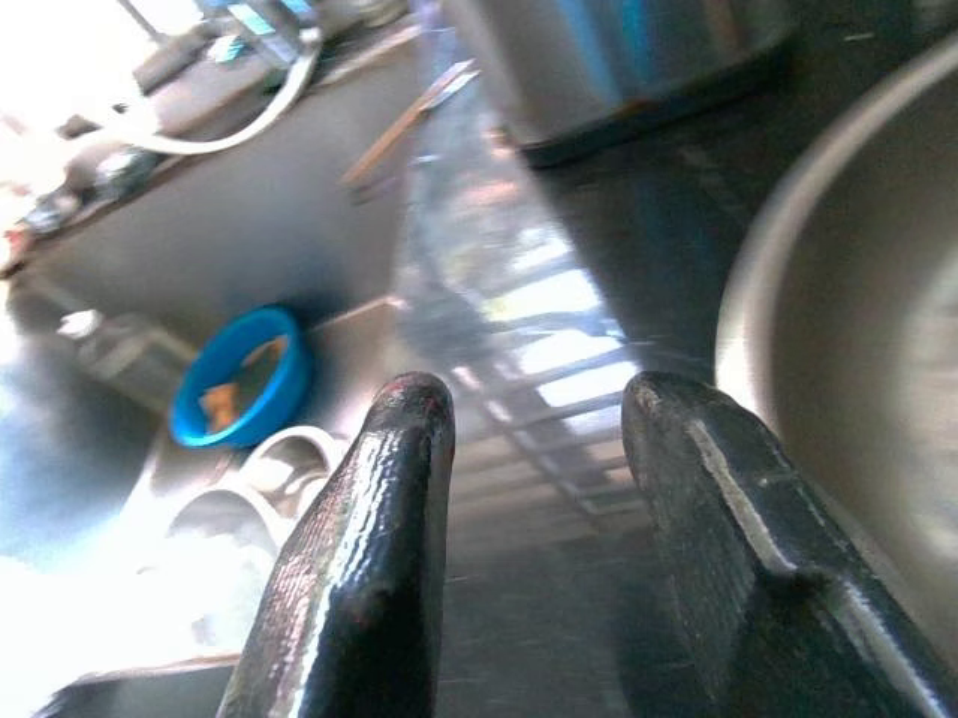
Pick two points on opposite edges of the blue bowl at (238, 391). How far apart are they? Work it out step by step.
True span: about 15.9 cm
Edge pixels: (185, 444), (299, 331)
Span in the image = sqrt((299 - 185)^2 + (444 - 331)^2) = 161 px
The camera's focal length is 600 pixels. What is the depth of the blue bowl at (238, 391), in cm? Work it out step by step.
Distance from the camera = focal length * true span / span in the image = 600 * 15.9 / 161 = 59.3 cm
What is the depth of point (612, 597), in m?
0.137
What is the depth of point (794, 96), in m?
0.207
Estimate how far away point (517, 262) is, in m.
0.224
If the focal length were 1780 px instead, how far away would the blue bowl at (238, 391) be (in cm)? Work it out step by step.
Distance from the camera = focal length * true span / span in the image = 1780 * 15.9 / 161 = 175.8 cm
